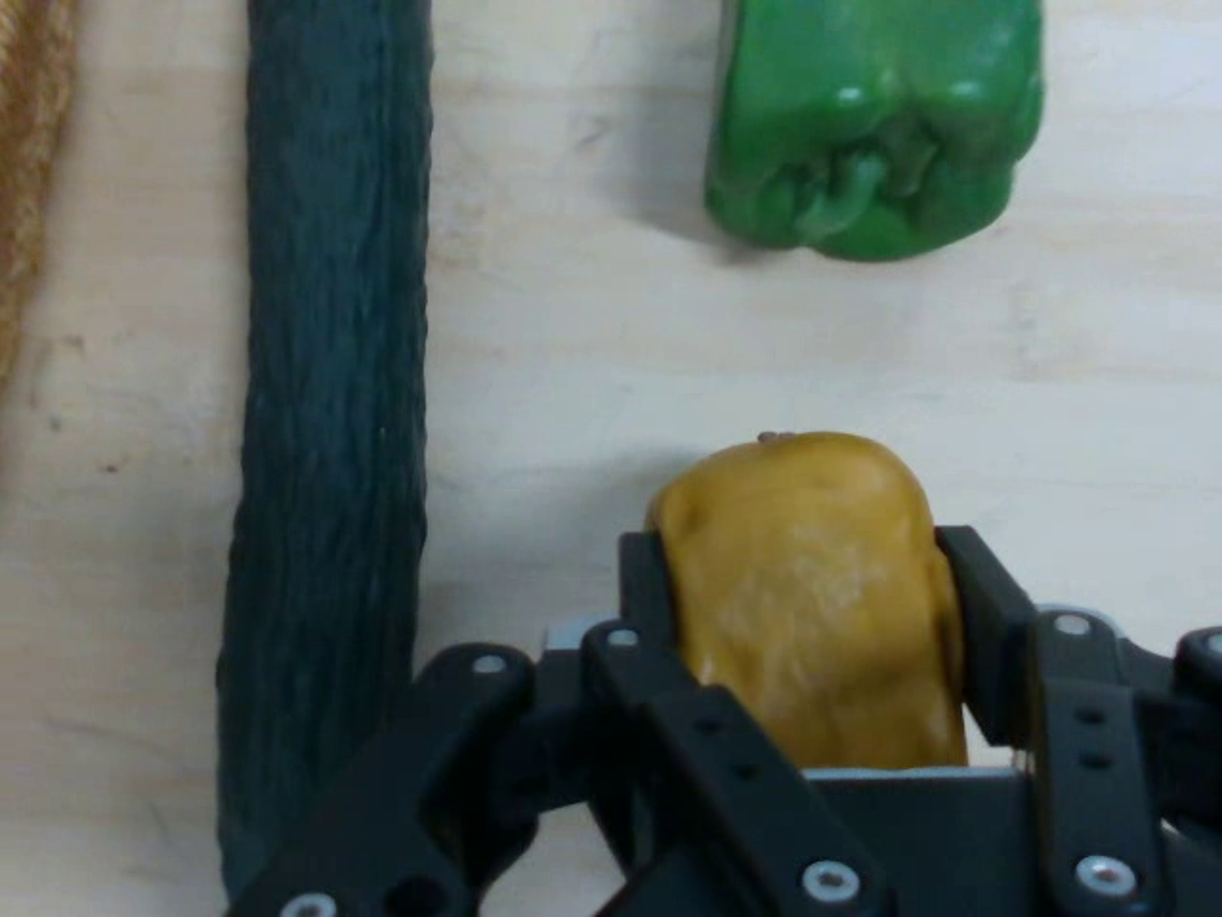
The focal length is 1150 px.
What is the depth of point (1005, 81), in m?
0.214
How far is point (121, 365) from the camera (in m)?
0.254
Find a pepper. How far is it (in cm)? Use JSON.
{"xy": [877, 121], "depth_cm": 21.6}
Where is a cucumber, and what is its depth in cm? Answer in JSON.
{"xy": [329, 440], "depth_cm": 22.2}
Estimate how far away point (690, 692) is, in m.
0.123
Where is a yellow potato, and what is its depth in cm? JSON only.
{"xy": [820, 583], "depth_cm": 16.9}
